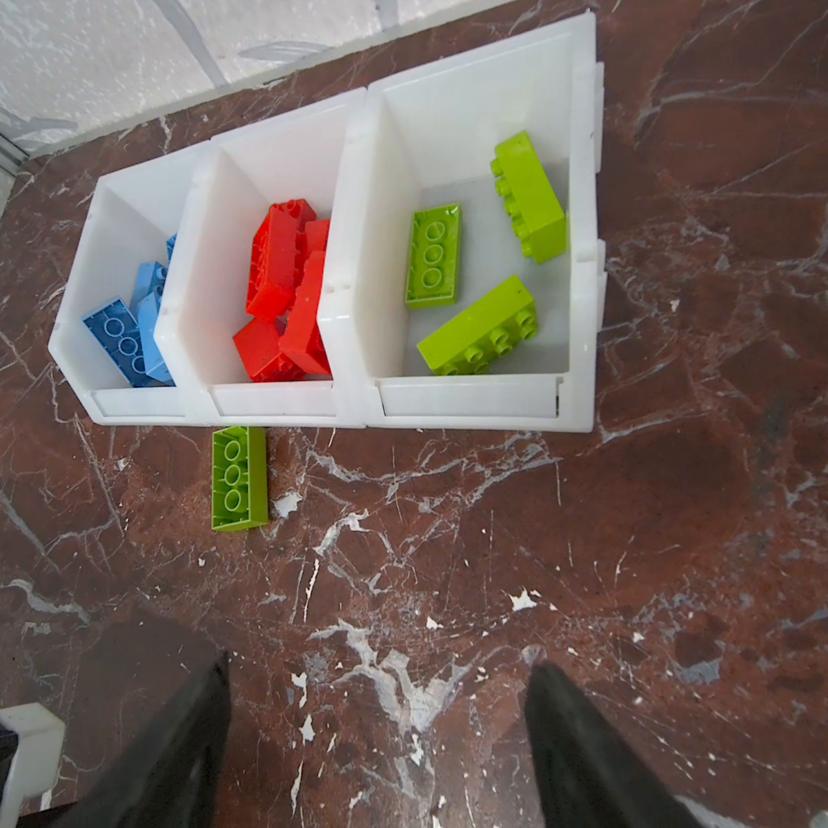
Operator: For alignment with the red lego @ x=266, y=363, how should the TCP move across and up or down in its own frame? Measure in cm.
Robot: 6.5cm to the left, 2.2cm down
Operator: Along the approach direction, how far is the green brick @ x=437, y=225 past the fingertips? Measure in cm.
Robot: ~26.2cm
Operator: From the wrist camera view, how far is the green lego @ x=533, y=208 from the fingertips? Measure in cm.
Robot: ~24.5cm
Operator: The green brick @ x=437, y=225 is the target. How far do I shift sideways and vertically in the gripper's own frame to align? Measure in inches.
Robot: 1.9in to the right, 2.2in up
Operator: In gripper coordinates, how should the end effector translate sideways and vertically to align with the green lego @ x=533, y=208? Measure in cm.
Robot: 9.3cm to the right, 6.8cm up
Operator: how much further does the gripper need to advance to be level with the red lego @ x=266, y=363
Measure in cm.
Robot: ~22.8cm
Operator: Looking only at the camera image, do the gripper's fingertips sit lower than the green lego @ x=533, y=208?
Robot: yes
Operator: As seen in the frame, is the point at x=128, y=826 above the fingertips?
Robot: no
